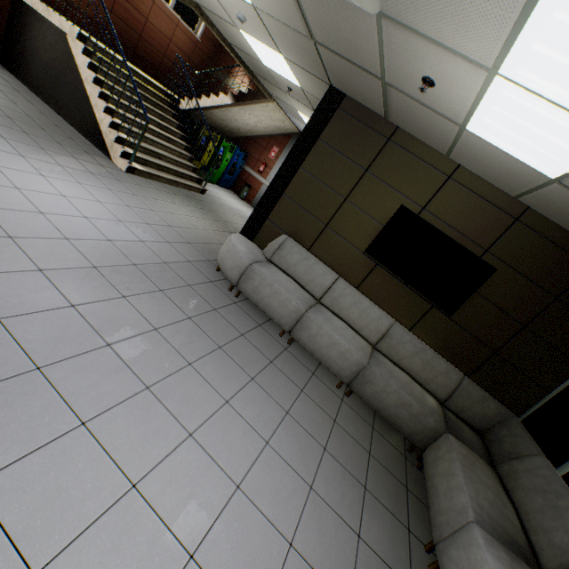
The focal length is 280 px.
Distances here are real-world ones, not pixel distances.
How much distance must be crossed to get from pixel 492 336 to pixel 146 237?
16.8ft

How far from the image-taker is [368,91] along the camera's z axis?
3629 millimetres

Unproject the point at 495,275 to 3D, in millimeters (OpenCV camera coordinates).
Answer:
(2851, -126, 3842)

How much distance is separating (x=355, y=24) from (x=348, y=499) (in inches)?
167

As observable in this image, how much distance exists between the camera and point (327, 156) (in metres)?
4.46

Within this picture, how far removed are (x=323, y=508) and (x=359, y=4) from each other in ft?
13.1

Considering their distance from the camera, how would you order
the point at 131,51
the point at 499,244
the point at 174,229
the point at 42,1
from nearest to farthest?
the point at 499,244
the point at 174,229
the point at 42,1
the point at 131,51

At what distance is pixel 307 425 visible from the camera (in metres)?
2.98

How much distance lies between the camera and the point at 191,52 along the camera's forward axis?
10578 mm

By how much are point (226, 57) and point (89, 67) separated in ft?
23.0

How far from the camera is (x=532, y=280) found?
3.70 m

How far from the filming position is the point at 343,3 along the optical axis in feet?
7.91

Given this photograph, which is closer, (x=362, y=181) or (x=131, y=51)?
(x=362, y=181)

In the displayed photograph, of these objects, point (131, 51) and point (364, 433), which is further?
point (131, 51)

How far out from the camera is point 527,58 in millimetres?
1752

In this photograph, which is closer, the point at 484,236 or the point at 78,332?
the point at 78,332

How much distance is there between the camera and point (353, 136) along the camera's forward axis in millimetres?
4289

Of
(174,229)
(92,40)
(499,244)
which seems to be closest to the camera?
(499,244)

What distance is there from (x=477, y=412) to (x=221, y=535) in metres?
3.72

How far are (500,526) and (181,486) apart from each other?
267 centimetres

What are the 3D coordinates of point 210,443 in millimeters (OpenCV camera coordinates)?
(-568, 1215, 2178)

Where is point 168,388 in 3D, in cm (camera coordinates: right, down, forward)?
(-96, 86, 235)

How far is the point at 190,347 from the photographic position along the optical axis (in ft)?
9.52
